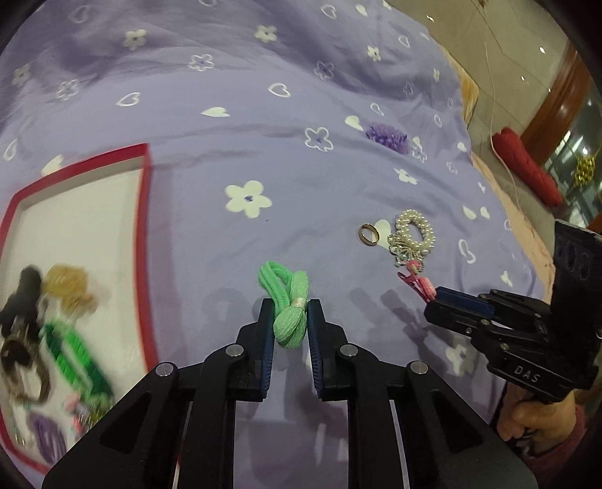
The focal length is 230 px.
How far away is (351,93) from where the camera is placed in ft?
1.353

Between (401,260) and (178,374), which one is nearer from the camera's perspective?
(178,374)

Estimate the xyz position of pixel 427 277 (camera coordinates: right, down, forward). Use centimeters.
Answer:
(14.6, 3.2, 21.6)

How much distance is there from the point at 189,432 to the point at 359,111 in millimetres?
499

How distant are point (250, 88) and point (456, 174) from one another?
1.844 feet

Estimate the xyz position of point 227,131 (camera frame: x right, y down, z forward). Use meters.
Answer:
(-0.076, -0.138, 0.245)

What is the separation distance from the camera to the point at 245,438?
0.104 meters

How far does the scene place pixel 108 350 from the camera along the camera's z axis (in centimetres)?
11.1

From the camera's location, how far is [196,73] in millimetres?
278

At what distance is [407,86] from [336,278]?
1.850 ft

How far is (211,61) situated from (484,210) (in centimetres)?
71.3

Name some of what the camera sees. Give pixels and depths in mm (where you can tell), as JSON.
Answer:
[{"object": "green hair tie", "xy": [286, 298]}, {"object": "red box", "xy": [143, 225], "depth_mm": 154}, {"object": "red cushion", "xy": [527, 169]}]

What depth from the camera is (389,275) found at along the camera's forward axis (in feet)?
0.676

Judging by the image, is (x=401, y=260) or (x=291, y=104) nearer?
(x=401, y=260)

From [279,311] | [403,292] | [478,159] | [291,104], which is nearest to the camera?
[279,311]

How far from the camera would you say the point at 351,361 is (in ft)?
0.238

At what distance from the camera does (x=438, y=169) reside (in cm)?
38.4

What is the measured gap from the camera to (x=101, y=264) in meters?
0.140
